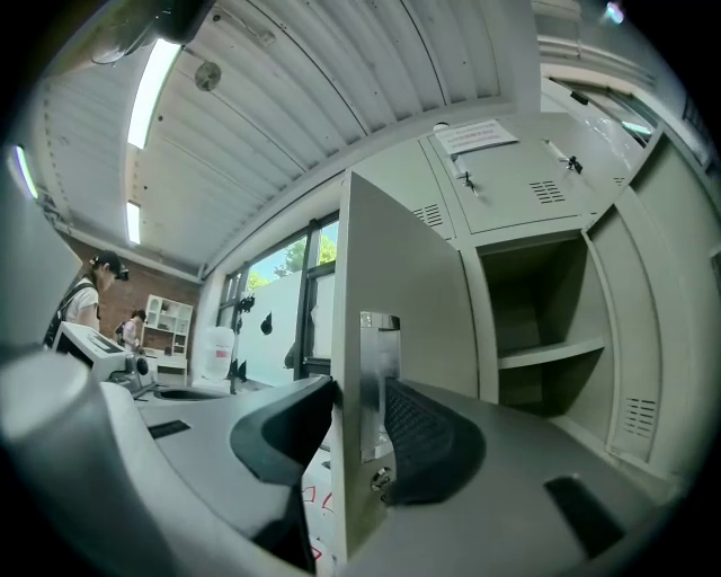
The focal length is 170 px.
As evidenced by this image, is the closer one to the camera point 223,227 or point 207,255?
point 223,227

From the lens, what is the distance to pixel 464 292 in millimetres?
257

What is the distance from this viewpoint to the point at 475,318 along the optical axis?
25.3 centimetres

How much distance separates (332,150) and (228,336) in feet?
6.56

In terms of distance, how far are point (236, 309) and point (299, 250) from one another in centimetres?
160.8

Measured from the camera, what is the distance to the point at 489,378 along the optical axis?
0.707ft

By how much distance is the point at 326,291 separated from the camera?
153.2 centimetres

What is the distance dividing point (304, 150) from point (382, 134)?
760 mm

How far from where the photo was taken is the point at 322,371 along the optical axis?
4.124ft

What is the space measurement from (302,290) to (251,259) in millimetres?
1849

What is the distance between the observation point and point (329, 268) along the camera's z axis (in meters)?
1.53

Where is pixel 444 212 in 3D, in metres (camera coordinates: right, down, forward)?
(0.184, -0.174, 0.333)

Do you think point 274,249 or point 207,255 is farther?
point 207,255

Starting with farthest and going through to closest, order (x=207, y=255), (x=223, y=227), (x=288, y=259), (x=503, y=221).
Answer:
1. (x=207, y=255)
2. (x=223, y=227)
3. (x=288, y=259)
4. (x=503, y=221)

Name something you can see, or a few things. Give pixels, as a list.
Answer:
- person (86, 299)
- shelf (541, 355)

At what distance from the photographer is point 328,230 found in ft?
5.94

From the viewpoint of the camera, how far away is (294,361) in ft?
4.53

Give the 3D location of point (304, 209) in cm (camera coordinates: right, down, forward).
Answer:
(-62.2, -91.9, 173.6)
